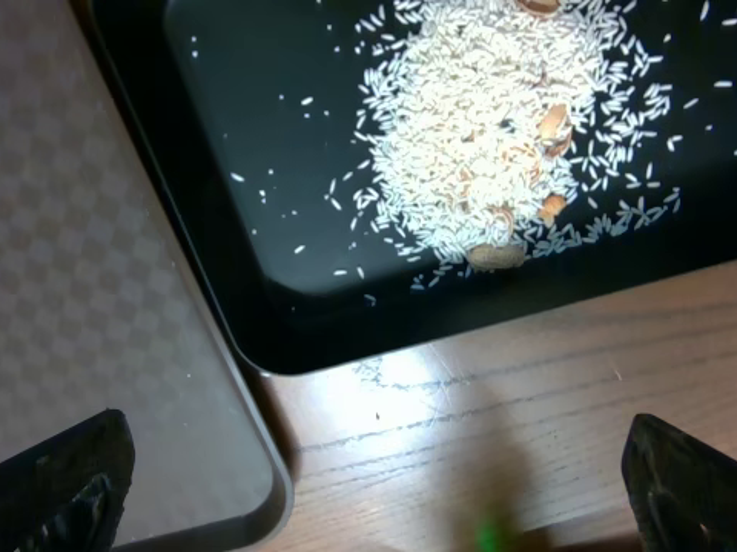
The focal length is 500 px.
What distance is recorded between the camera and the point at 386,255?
0.833 feet

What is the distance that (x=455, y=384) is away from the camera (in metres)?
0.280

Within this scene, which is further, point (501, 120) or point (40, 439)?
point (40, 439)

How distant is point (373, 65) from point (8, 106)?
17.6 centimetres

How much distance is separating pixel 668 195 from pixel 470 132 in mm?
102

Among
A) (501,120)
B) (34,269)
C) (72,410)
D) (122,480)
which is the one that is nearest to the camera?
(122,480)

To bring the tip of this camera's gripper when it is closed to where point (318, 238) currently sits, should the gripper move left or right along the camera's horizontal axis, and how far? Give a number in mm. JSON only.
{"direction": "left", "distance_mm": 25}

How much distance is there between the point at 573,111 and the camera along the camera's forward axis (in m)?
0.226

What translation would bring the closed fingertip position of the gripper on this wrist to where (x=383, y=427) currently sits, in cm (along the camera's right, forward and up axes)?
(0.8, 19.6, -5.4)

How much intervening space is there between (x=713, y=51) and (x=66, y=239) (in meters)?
0.322

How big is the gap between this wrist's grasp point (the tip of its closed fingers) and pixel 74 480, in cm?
5.0

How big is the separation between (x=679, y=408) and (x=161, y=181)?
298 millimetres

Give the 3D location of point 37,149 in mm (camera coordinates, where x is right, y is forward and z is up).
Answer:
(-163, 244, 62)

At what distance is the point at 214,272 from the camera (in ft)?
0.755

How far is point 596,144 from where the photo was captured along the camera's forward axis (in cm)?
23.1

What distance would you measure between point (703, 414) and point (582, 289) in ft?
0.421

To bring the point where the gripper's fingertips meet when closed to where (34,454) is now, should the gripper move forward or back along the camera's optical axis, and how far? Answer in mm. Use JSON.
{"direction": "back", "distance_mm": 21}

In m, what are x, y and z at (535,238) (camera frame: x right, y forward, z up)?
(0.083, 0.247, 0.019)

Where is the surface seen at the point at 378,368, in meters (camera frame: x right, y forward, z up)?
(0.006, 0.279, -0.052)

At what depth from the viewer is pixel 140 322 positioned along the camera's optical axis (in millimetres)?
272

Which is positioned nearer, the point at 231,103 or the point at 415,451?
the point at 231,103

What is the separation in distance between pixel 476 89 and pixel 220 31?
0.118 metres

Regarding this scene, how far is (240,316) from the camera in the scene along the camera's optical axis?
9.46 inches

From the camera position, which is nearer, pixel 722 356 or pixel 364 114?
pixel 364 114

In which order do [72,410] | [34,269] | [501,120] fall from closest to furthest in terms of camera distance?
[501,120] → [34,269] → [72,410]

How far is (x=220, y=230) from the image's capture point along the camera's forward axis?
0.801 ft

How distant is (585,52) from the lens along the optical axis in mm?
216
